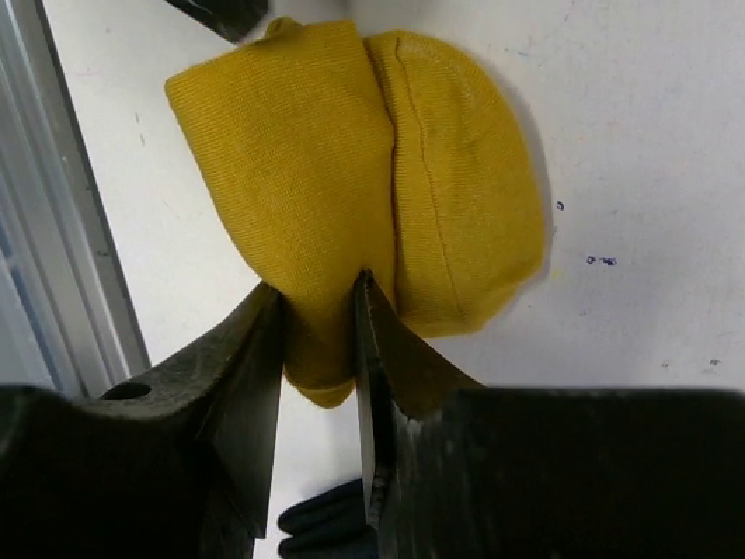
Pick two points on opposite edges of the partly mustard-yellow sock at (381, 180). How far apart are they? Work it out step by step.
Physical size: about 6.9 cm
Edges: (236, 242), (516, 123)
Size in the image = sqrt((516 - 236)^2 + (242 - 123)^2) = 304 px
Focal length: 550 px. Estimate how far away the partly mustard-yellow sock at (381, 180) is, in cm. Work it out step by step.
Distance from the camera = focal length * physical size / size in the image = 550 * 6.9 / 304 = 12.5 cm
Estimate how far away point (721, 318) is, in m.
0.120
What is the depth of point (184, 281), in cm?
21.0
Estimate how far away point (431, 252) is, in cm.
13.6
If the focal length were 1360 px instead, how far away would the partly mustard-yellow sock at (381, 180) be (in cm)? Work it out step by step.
Distance from the camera = focal length * physical size / size in the image = 1360 * 6.9 / 304 = 30.9 cm
